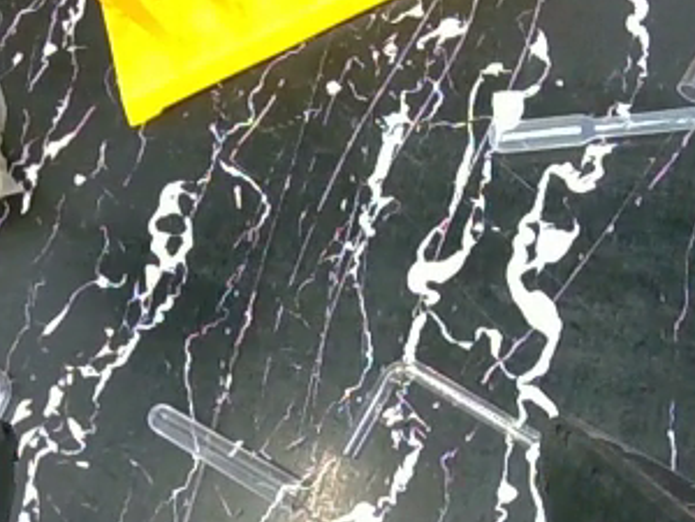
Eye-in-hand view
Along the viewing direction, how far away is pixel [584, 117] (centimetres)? Somewhere near 36.7 centimetres.
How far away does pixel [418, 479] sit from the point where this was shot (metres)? The depth is 0.351 metres.
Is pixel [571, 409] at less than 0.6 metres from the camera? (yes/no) Yes
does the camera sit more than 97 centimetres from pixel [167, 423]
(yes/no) No
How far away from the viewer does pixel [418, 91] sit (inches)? The camera is 15.8 inches from pixel [418, 91].
